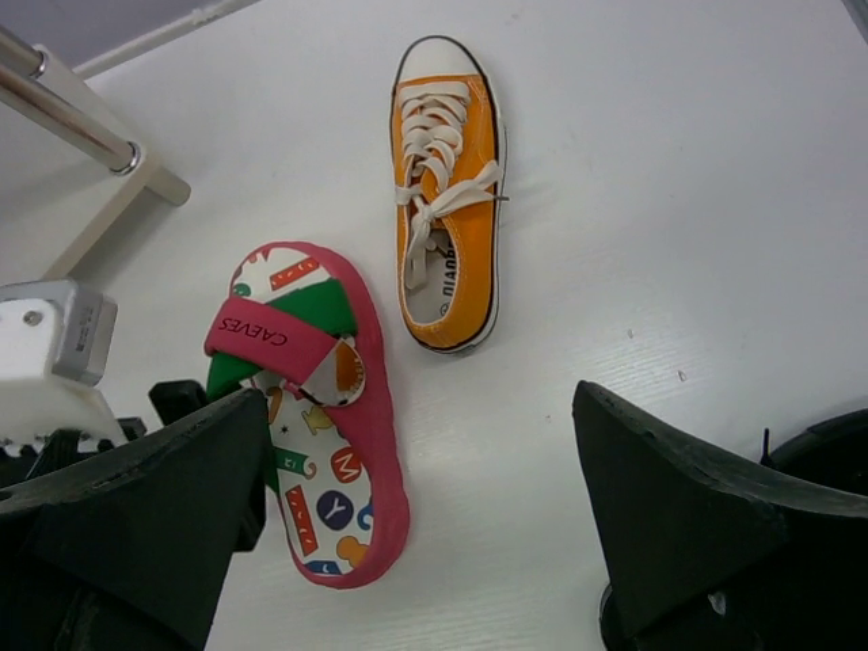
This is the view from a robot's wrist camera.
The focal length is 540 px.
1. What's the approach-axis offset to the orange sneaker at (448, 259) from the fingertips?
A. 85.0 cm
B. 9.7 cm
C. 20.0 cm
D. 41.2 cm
C. 20.0 cm
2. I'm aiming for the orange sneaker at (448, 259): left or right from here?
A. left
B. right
B. right
